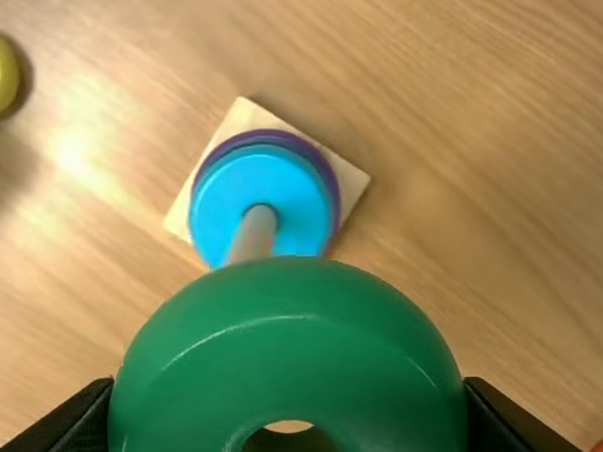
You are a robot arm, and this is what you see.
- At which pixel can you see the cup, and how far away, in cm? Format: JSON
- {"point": null, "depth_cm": null}
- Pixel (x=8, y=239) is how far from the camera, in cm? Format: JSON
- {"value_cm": 29.9}
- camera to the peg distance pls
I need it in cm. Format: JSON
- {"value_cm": 18.8}
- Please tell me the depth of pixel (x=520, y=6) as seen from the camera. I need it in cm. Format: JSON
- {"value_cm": 29.0}
